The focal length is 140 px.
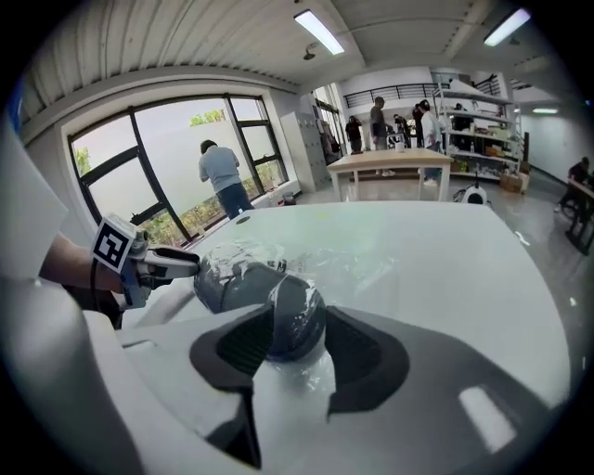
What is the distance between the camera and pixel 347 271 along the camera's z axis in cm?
20.1

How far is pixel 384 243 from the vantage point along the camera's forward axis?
0.219 m

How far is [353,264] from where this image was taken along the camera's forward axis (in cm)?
20.7

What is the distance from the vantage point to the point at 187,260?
242 millimetres

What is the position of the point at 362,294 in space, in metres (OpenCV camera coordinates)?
(0.082, 0.072, 0.163)

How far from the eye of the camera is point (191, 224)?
1851 mm

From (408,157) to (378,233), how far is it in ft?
3.630

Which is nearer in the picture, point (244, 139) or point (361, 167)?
point (361, 167)

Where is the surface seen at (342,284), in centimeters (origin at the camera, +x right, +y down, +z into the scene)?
(6.2, 6.5, 18.6)

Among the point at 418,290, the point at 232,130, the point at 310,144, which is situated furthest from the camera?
the point at 310,144

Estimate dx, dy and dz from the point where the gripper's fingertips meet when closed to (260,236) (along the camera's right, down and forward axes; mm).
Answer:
(-95, -58, 267)

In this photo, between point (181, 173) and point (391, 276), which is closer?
point (391, 276)

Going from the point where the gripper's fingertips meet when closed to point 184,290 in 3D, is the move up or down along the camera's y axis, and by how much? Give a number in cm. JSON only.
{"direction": "down", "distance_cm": 7.3}

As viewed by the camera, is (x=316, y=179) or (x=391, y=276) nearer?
(x=391, y=276)

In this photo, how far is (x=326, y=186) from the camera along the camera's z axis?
344.2cm

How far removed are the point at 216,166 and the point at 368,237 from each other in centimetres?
174.5

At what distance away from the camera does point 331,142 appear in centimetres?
396.4

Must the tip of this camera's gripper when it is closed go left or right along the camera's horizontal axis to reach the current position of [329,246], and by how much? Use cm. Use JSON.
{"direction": "right", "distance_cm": 6.6}

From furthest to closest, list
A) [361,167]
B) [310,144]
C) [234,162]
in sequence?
1. [310,144]
2. [234,162]
3. [361,167]

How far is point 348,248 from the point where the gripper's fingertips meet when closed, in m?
0.169

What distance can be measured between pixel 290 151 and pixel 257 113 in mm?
1199

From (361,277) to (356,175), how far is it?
213.9cm

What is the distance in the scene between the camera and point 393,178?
2663mm

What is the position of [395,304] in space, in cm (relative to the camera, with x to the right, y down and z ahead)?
(11.4, 7.8, 13.4)

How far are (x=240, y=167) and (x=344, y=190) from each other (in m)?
2.197

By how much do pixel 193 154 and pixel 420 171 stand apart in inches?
130.32

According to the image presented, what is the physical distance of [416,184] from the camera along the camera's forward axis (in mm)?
2191
